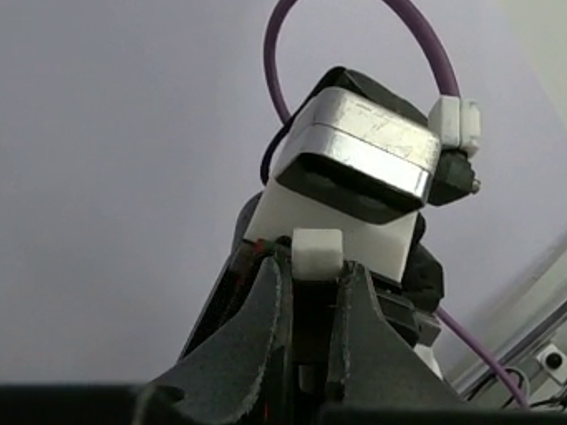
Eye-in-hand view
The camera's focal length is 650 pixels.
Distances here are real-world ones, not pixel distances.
Question: The spot at (141,188) from the spot at (552,160), distance? Tell me briefly.
Answer: Somewhere around 59.9 cm.

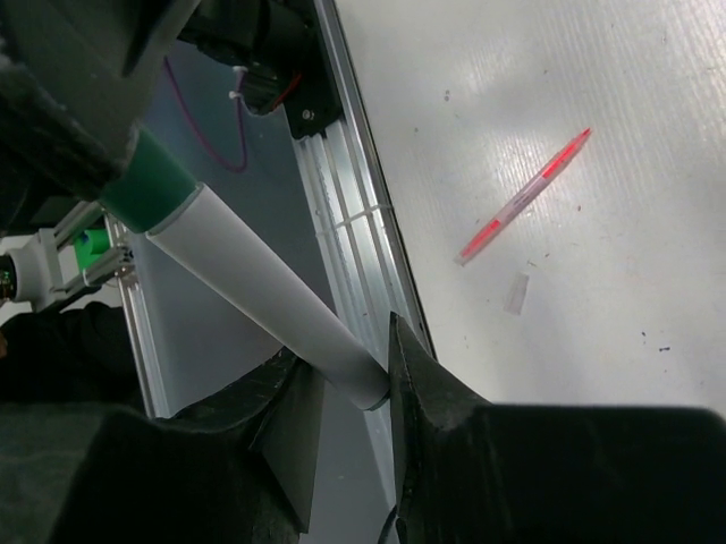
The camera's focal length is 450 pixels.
Question: The spot at (98,394) from the spot at (182,183), distance? Tell me briefly.
Answer: Somewhere around 101.6 cm.

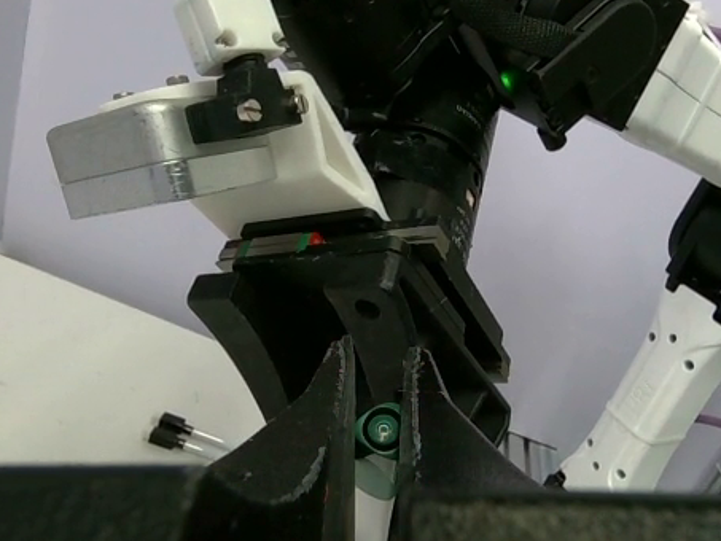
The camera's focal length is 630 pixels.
Question: The spot at (709,110) from the spot at (413,268), distance? Tell me briefly.
Answer: Somewhere around 20.6 cm.

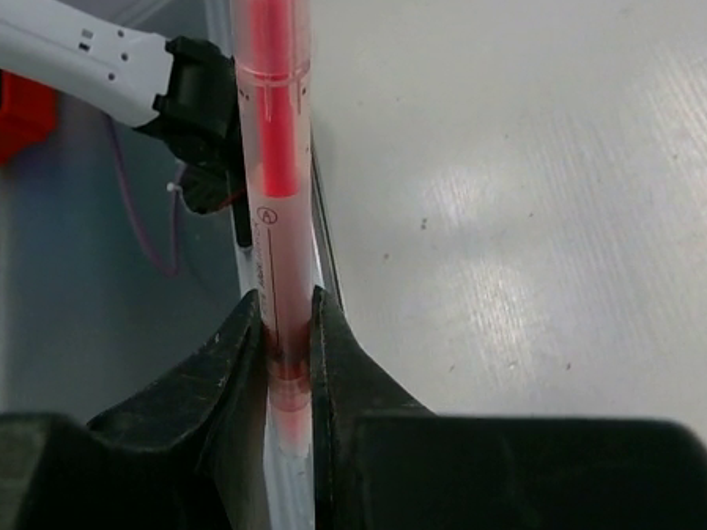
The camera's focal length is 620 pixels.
Question: The spot at (95,2) from the spot at (362,247), distance? Tell me briefly.
Answer: Somewhere around 52.1 cm.

